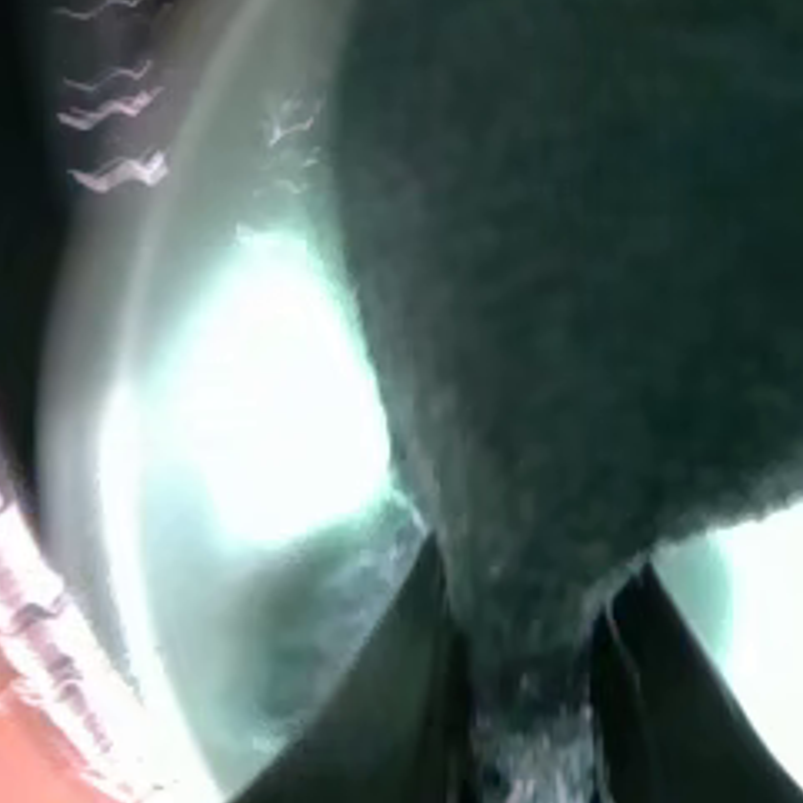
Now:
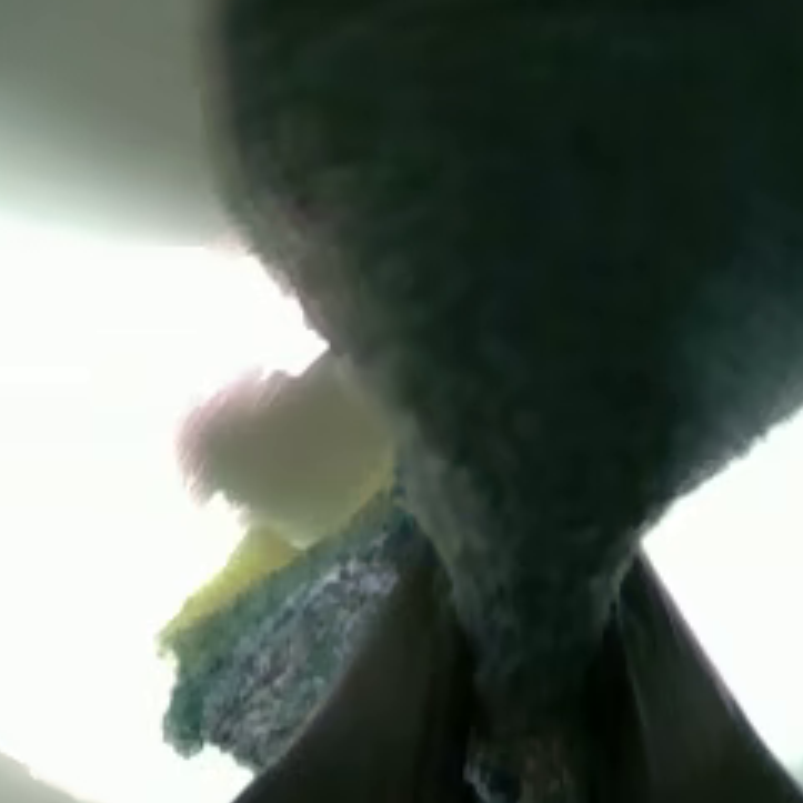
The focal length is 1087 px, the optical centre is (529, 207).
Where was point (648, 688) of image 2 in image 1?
on the gripper
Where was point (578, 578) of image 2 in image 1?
on the gripper
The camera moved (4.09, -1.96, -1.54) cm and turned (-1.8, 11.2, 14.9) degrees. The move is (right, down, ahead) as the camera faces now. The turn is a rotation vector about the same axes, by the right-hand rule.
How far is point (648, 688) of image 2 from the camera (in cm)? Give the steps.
Same point in image 1: it moves with the camera, so can't triangulate
Depth by eye ≈ 6.6 cm
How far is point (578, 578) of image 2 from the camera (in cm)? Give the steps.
Same point in image 1: it moves with the camera, so can't triangulate
Depth by eye ≈ 8.2 cm
